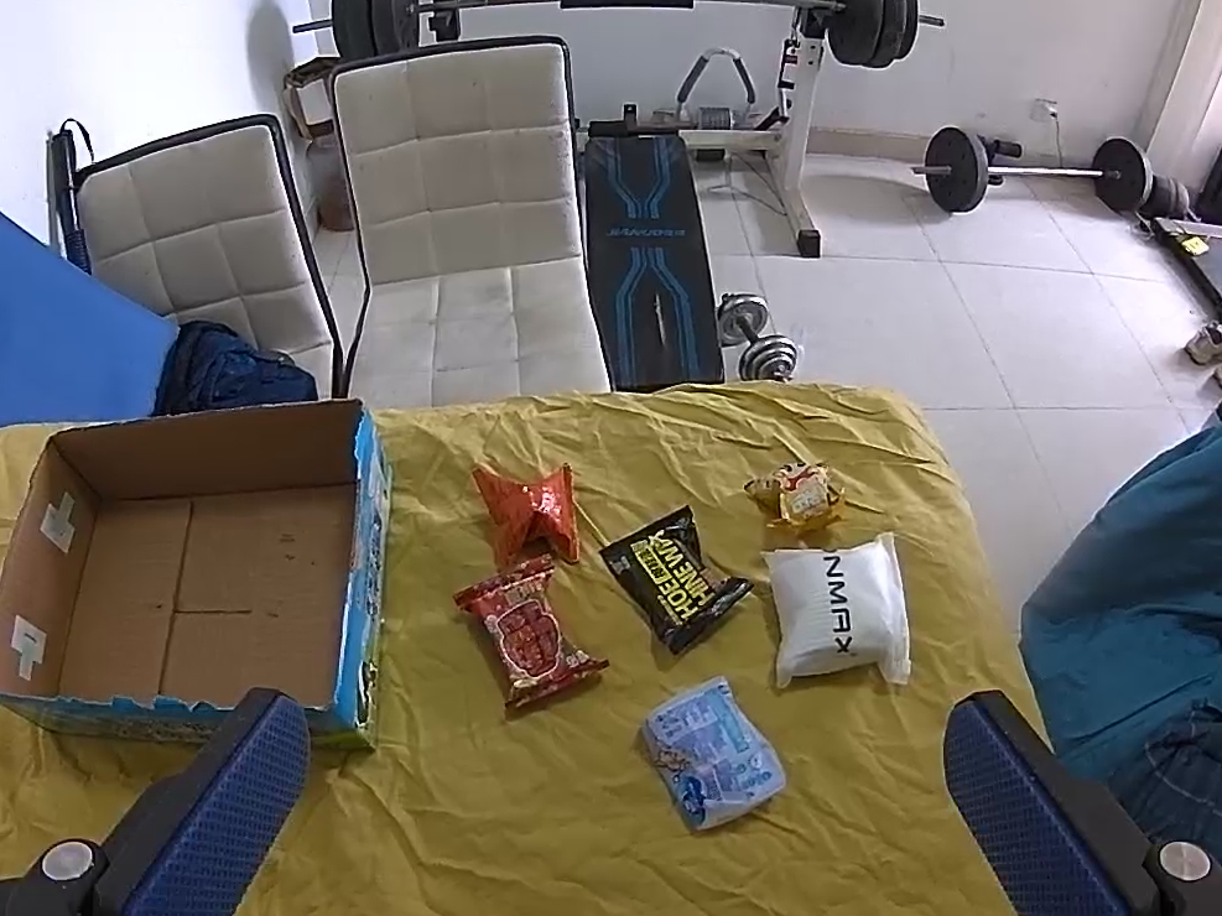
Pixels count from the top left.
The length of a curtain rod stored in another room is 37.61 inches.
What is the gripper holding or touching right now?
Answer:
The gripper is not holding anything; its jaws are open and empty.
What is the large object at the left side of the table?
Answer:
An open cardboard box
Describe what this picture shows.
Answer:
An open gripper faces a table with a yellow cover holding a cardboard box and several small packets, with chairs and weightlifting equipment behind it.
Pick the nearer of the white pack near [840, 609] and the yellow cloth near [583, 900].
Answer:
The yellow cloth
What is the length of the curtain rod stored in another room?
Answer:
The curtain rod is 37.61 inches long.
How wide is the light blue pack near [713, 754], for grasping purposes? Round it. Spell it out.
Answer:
Nine centimetres
